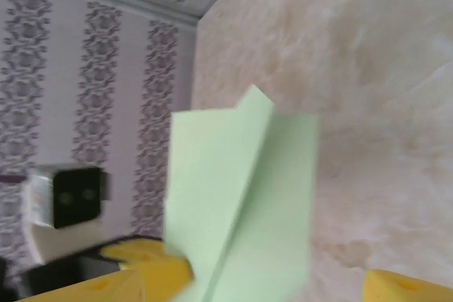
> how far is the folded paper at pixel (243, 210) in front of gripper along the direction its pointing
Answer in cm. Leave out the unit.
7.6
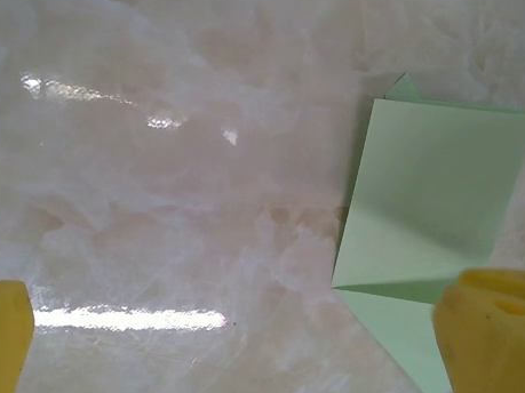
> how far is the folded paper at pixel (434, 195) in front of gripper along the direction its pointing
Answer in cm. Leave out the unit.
10.7
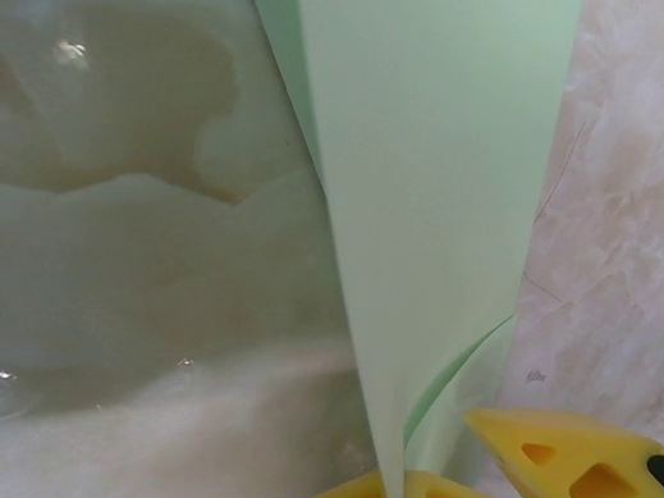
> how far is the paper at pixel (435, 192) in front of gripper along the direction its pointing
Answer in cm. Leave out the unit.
5.2
